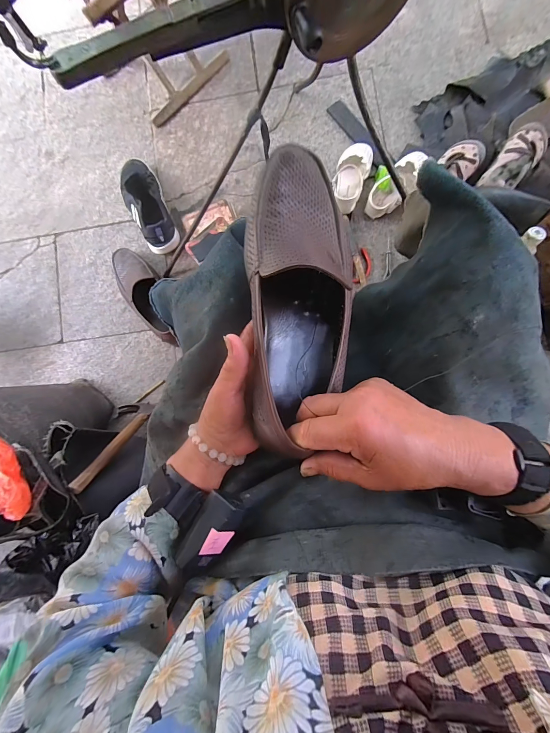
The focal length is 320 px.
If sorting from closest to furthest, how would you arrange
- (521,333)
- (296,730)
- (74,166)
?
(296,730)
(521,333)
(74,166)

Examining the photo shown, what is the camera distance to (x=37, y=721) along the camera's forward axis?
193mm

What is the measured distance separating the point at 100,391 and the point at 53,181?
589 millimetres

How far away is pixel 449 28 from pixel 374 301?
0.914m

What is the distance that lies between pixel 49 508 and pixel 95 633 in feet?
1.412

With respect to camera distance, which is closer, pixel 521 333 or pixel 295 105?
pixel 521 333

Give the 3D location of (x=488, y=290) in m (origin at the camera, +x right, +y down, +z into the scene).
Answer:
(0.211, -0.075, 0.314)

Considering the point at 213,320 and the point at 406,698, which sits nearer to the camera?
the point at 406,698

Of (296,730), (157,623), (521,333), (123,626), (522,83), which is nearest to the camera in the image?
(296,730)

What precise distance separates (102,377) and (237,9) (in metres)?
0.752

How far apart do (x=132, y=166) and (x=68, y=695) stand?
93.8cm

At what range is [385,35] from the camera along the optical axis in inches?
32.01

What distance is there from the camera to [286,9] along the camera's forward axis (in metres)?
0.359

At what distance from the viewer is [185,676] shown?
0.187 metres

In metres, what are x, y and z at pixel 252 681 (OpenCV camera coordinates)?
(-0.012, 0.179, 0.178)

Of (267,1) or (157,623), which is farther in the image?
(267,1)

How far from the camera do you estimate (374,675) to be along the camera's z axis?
0.570ft

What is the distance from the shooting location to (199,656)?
0.199 meters

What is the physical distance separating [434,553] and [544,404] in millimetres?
201

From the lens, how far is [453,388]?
322 mm

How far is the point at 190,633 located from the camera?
21.3 centimetres

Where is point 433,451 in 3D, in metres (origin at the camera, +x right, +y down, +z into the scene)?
(0.106, 0.057, 0.211)

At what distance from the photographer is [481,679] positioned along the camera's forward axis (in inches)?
6.71
